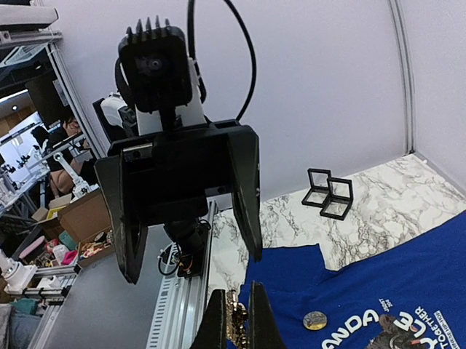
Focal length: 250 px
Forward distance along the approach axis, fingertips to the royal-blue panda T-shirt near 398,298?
145 mm more.
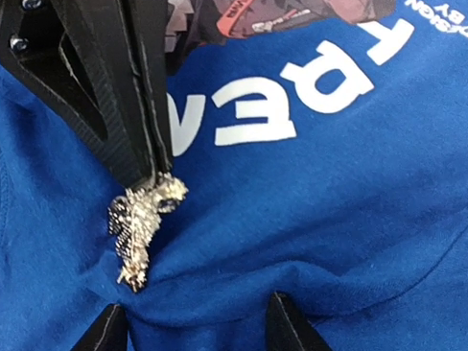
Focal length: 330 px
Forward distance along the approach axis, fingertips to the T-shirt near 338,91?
53 mm more.
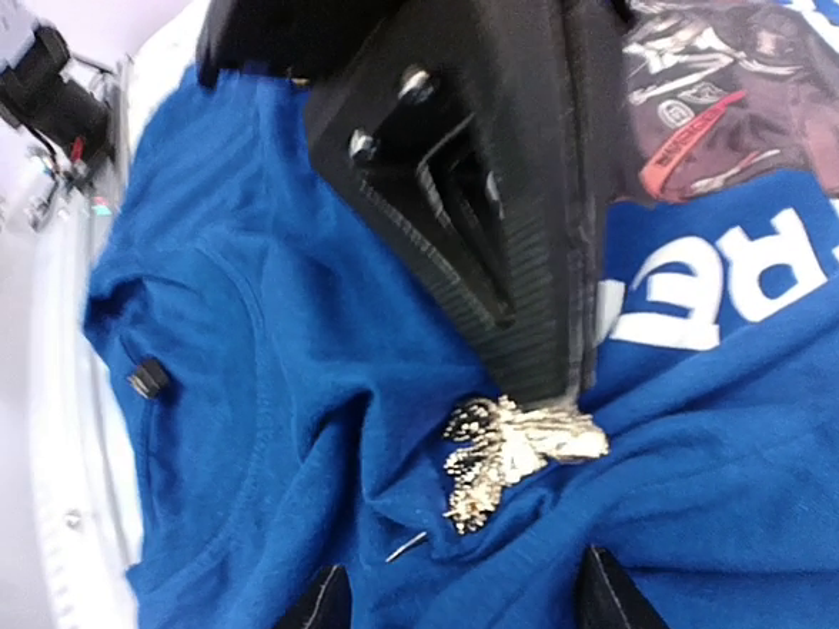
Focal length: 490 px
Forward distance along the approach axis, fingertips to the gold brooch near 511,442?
18 mm more.
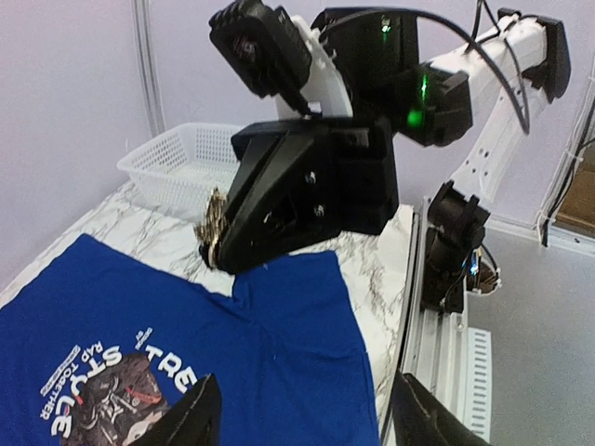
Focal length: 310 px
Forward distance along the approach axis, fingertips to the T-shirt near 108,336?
214 mm more.
